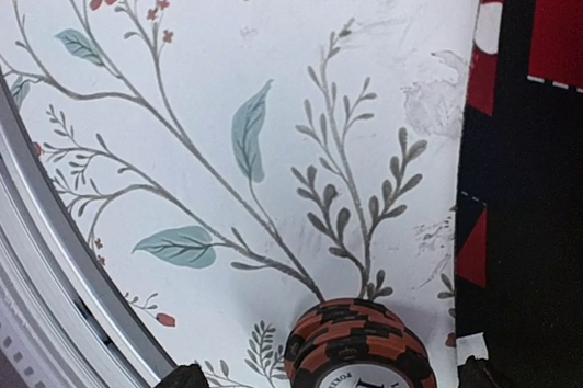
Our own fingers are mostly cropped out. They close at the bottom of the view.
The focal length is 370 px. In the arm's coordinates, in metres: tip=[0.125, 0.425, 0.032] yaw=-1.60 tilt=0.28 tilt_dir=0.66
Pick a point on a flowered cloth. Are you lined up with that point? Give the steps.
Flowered cloth: pixel (249, 97)
Where the gripper would land: (331, 385)
Offset right in the image ≈ -0.025 m
Offset up in the image ≈ 0.076 m
Image right, in the arm's axes = (cos(yaw), sin(yaw)) = (cos(-1.60), sin(-1.60)) = (-0.029, -1.000)
Image up, in the arm's axes = (-sin(yaw), cos(yaw)) = (1.000, -0.029)
Move = offset right × image right + offset up × image up = -0.025 × (-0.029, -1.000) + 0.076 × (1.000, -0.029) = (0.077, 0.023) m
New position = tip + move = (0.125, 0.425) + (0.077, 0.023) = (0.202, 0.448) m
Distance to move = √(0.077² + 0.023²) = 0.080 m
Lined up (within 0.02 m)? 0.080 ≥ 0.02, so no
